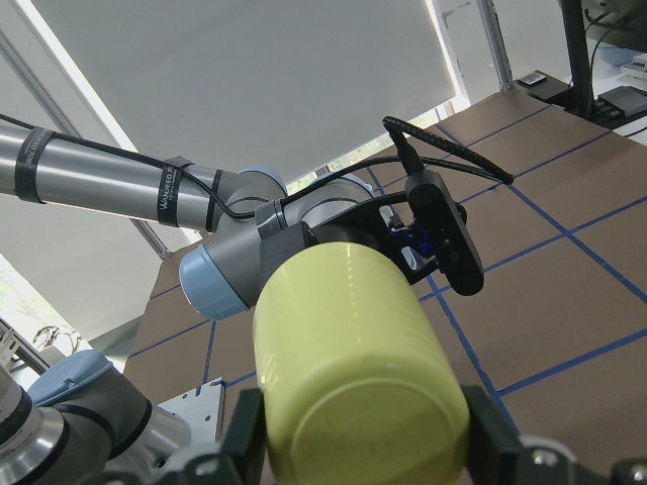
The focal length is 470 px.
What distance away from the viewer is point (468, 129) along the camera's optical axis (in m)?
1.289

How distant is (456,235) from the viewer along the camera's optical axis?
299mm

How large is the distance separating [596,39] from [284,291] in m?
1.366

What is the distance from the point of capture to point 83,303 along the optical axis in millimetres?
2660

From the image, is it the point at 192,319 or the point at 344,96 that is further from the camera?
the point at 344,96

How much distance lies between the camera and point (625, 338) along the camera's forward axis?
0.602 metres

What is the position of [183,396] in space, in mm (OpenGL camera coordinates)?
(-271, -294, -896)

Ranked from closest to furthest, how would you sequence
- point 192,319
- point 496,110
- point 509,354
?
point 509,354, point 192,319, point 496,110

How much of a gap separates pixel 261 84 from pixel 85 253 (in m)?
1.496

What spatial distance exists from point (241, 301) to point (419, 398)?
32.6 cm

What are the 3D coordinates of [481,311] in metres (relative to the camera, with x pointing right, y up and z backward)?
(0.249, -0.110, -0.749)

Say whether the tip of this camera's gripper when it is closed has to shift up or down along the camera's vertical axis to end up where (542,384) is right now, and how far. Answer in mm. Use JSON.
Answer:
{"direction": "down", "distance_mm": 126}

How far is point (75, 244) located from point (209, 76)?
1.389 metres

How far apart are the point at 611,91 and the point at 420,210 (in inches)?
47.40

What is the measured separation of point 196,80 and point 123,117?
0.288 m

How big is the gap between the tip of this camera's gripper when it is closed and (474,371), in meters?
0.560

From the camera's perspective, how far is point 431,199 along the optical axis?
0.291 metres

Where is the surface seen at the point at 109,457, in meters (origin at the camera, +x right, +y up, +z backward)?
(-0.314, -0.313, -0.682)

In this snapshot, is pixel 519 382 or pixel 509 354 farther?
pixel 509 354

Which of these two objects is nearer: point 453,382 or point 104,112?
point 453,382

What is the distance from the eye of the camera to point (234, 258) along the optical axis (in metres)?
0.424

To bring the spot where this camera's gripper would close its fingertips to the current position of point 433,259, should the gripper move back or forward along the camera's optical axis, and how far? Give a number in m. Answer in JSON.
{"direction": "forward", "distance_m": 0.157}

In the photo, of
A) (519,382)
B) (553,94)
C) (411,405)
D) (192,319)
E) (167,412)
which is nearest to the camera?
(411,405)

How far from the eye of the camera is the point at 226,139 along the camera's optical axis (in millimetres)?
1715

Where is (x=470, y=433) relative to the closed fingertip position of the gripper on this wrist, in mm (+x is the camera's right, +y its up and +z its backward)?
(31, 2, 23)

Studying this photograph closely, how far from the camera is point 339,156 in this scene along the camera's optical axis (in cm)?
177.4

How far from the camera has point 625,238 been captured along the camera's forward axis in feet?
2.410
